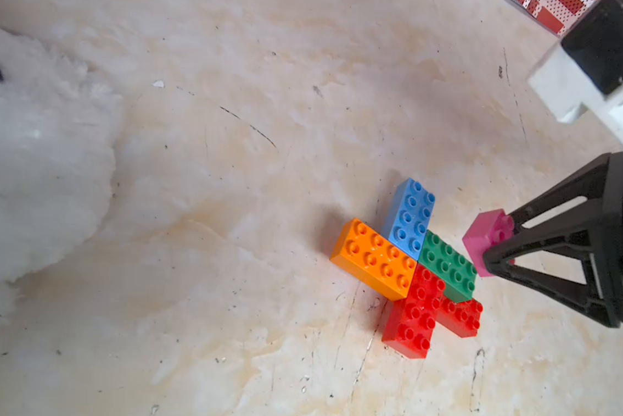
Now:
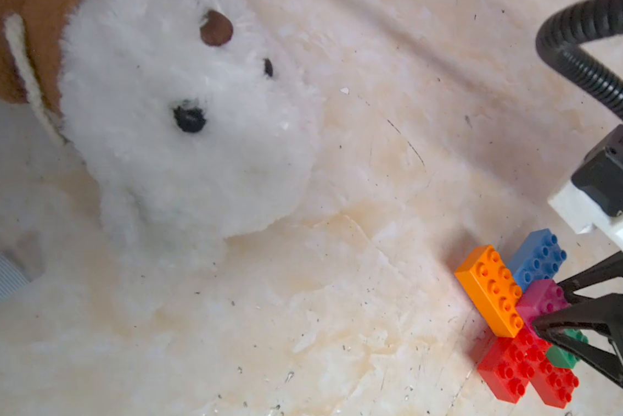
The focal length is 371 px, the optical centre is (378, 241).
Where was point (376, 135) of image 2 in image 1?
[210, 126]
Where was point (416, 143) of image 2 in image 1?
[261, 125]
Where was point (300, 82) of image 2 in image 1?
[66, 82]
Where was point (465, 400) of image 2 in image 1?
[370, 371]
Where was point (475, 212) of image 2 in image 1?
[344, 183]
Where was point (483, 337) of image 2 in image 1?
[377, 304]
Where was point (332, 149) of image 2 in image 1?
[156, 151]
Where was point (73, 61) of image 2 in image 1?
out of view
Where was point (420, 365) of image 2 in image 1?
[312, 351]
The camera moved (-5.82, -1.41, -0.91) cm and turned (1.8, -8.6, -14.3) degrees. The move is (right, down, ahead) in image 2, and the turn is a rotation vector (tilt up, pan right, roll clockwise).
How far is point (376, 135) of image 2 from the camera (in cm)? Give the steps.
Same point in image 1: (210, 126)
Lens distortion: small, but non-square pixels can throw off triangulation
Estimated depth ≈ 29.9 cm
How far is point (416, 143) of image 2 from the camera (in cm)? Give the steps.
Same point in image 1: (261, 125)
Lens distortion: small, but non-square pixels can throw off triangulation
Estimated depth ≈ 31.9 cm
